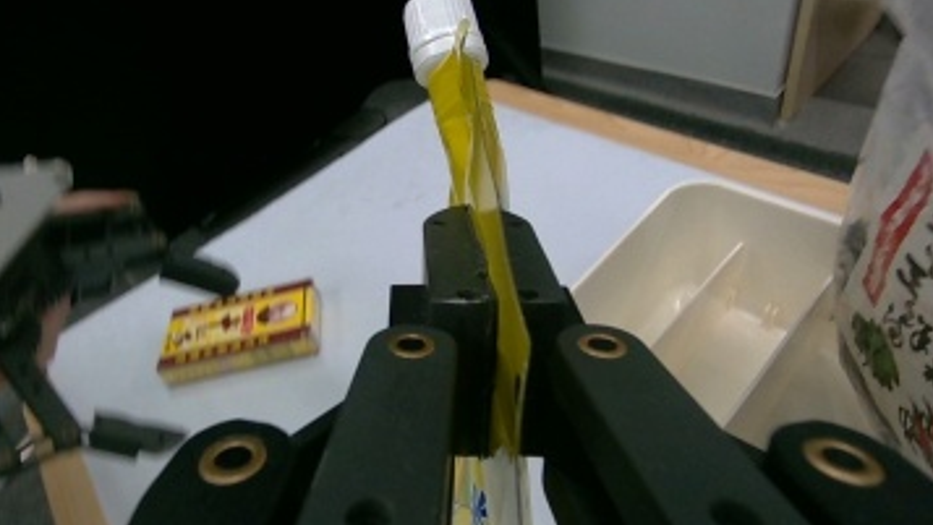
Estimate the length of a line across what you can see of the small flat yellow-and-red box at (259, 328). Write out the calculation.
Real span ≈ 12.4 cm
Opposite edges: (161, 350), (317, 316)
Apparent span = √((317 - 161)² + (350 - 316)²) = 160 px
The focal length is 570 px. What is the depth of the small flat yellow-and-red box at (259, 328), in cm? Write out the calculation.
Depth = focal length × real span / apparent span = 570 × 12.4 / 160 = 44.2 cm
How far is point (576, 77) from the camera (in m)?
1.790
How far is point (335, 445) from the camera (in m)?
0.054
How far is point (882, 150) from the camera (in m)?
0.213
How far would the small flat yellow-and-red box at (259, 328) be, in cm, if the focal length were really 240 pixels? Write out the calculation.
Depth = focal length × real span / apparent span = 240 × 12.4 / 160 = 18.6 cm
